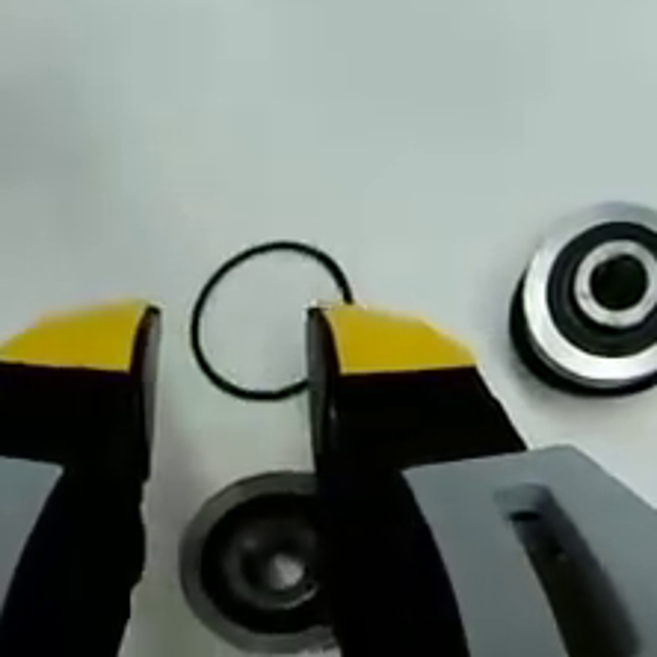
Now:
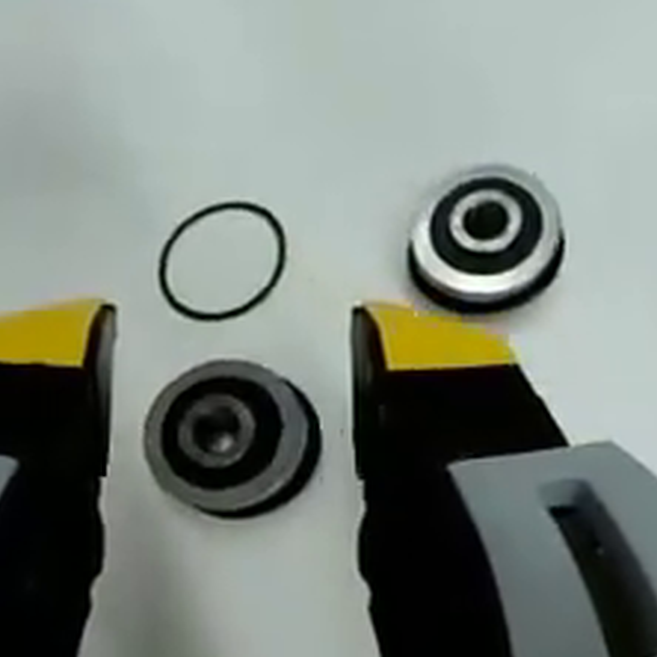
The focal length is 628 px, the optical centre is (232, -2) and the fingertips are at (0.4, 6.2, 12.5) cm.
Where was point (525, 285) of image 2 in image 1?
out of view
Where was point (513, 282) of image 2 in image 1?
[648, 364]
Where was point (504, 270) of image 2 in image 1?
[635, 352]
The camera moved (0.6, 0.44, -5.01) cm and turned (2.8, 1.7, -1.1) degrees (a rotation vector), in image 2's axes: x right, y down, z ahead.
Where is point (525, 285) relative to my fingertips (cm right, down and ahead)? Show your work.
In image 1: out of view, so can't triangulate
Depth: about 13.6 cm
Right of the camera: about 7.5 cm
Down from the camera: about 7.3 cm
From the fingertips = (right, down, depth) - fingertips = (7.5, 7.3, 13.6) - (0.4, 6.2, 12.5) = (7.1, 1.1, 1.1) cm
Between the fingers? no
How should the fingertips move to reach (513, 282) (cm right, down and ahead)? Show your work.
In image 1: (648, 364)
Lens distortion: too large to triangulate
Depth: about 13.6 cm
Right of the camera: about 7.1 cm
Down from the camera: about 7.2 cm
From the fingertips = (right, down, depth) - fingertips = (7.1, 7.2, 13.6) - (0.4, 6.2, 12.5) = (6.7, 1.0, 1.1) cm
Between the fingers? no
